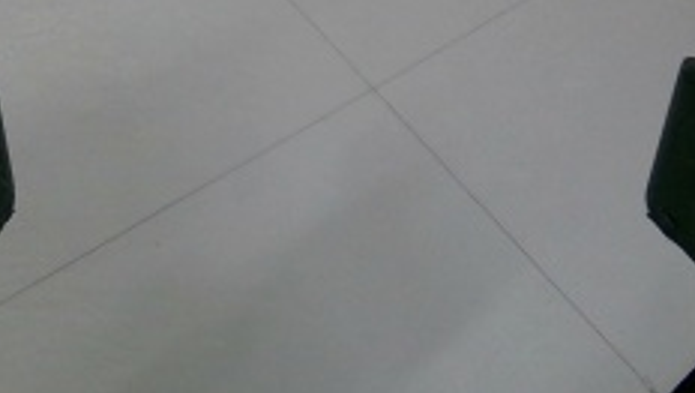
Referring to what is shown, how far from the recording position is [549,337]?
17.1 cm

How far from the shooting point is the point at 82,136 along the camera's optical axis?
0.172m

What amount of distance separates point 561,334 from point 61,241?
5.01 inches

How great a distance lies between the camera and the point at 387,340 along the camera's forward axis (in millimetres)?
163

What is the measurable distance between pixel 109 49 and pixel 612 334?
15.9 centimetres

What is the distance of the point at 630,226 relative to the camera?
0.624ft

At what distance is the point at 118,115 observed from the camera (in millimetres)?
177

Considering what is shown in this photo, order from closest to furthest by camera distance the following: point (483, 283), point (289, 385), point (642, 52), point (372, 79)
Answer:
point (289, 385) → point (483, 283) → point (372, 79) → point (642, 52)

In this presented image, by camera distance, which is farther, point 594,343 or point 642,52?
point 642,52

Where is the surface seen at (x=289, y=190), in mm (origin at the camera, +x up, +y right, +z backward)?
(2, -16, -176)

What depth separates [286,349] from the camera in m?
0.157

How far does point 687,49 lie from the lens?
22.7 cm

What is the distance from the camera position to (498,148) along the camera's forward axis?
0.195 m

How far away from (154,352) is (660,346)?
4.95 inches

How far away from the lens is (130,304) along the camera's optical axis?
15.4 centimetres

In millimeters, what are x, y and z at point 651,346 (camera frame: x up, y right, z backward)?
(-37, 76, -175)

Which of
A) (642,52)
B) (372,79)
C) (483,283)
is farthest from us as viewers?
(642,52)

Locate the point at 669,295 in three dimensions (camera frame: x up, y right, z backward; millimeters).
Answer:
(-26, 84, -183)

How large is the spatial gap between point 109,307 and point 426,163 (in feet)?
0.306

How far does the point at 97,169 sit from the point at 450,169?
0.321ft

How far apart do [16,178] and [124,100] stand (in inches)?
1.42

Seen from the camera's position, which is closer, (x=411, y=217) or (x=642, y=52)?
(x=411, y=217)
